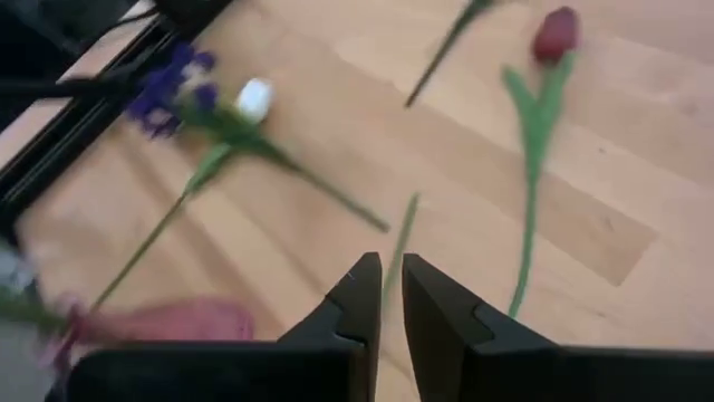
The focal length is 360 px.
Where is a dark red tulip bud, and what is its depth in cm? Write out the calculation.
Pixel: (556, 38)
Opposite edges: (543, 23), (570, 49)
Size in pixels = √((570 - 543)² + (49 - 23)²) = 37 px
True size ≈ 3.2 cm
Distance = focal length · true size / size in pixels = 360 · 3.2 / 37 = 31.1 cm
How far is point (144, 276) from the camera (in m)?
0.370
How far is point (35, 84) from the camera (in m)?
0.418
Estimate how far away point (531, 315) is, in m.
0.252
